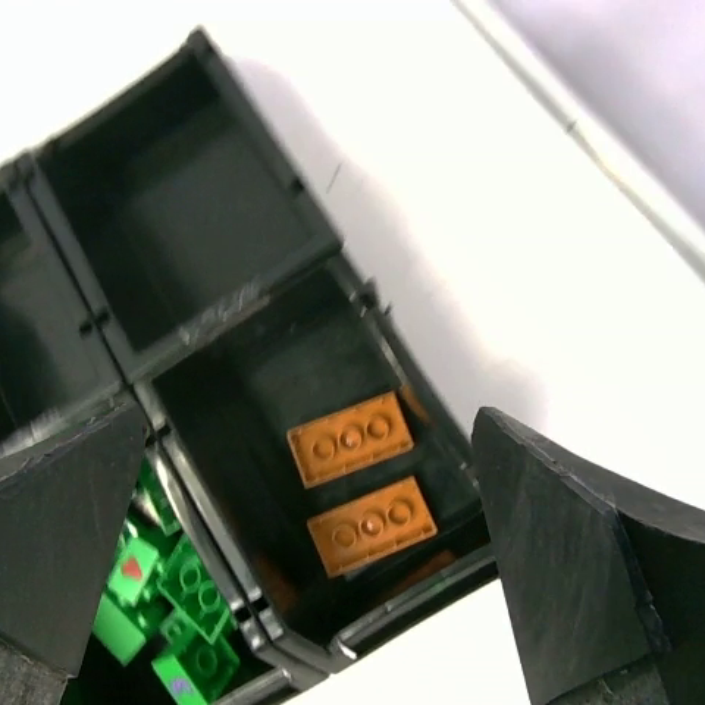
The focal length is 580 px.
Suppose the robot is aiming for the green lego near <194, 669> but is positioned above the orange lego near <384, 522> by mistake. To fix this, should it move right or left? Left
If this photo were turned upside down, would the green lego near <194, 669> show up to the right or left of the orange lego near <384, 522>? Right
